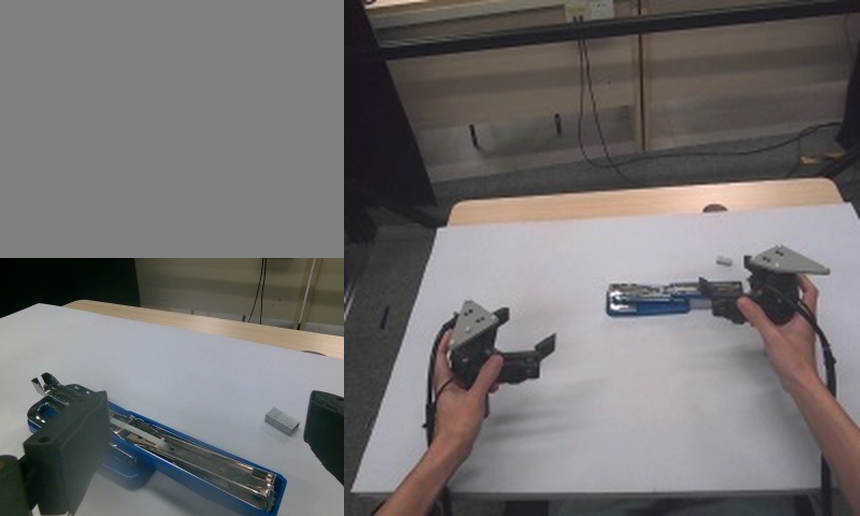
what depth is the point at (282, 380) at
(Unit: inches) Answer in JSON.
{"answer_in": 9}
What's the distance from my viewpoint to the stapler located at (185, 458) in inches? Answer in JSON.
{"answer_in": 5}
Guess how far the point at (208, 456) is from the lens. (Unit: inches) Answer in JSON.
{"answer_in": 5}
